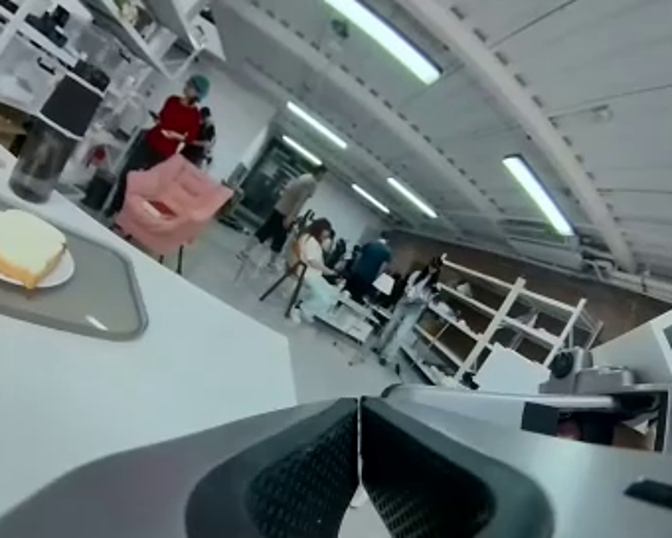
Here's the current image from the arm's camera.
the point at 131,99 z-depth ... 2256 mm
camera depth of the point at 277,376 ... 500 mm
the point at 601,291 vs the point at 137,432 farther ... the point at 601,291
